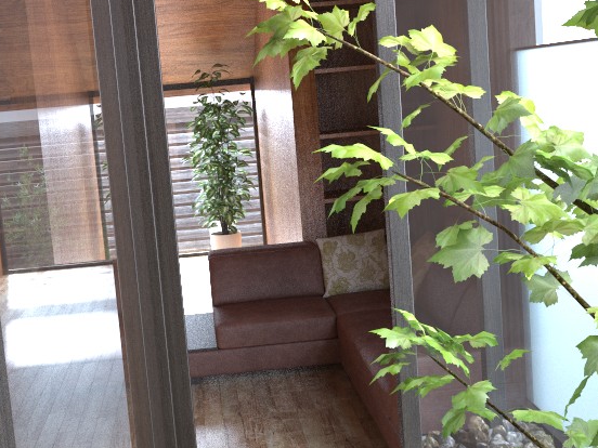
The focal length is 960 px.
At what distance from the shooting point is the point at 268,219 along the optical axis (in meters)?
8.28

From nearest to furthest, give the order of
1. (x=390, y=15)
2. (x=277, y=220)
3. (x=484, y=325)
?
(x=390, y=15) < (x=484, y=325) < (x=277, y=220)

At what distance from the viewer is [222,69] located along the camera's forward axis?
7.97 meters

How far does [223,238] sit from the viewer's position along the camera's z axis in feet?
26.5

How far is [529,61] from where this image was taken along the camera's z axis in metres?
2.29

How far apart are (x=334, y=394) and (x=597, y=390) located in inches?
88.8

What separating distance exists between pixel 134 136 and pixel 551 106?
98 centimetres

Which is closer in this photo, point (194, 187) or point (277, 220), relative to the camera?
point (277, 220)

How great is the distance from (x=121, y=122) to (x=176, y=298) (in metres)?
0.59

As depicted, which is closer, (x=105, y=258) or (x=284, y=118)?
(x=105, y=258)

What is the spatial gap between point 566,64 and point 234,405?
106 inches

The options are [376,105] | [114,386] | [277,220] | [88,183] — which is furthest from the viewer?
[277,220]

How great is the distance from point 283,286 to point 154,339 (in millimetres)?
3081

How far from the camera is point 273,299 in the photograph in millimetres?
5259

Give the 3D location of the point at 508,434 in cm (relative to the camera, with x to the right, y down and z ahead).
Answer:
(52, 52, 241)

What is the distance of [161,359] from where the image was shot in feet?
7.25

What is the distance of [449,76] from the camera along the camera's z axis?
7.46ft

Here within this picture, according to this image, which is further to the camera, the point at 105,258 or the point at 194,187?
the point at 194,187

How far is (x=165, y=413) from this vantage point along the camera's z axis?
87.8 inches

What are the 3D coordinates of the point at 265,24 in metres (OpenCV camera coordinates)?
(-0.06, -0.34, 1.62)

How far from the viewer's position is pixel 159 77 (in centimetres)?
217

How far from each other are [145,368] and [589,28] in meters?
0.99

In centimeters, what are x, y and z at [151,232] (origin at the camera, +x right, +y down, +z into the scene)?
(-34, 2, 217)
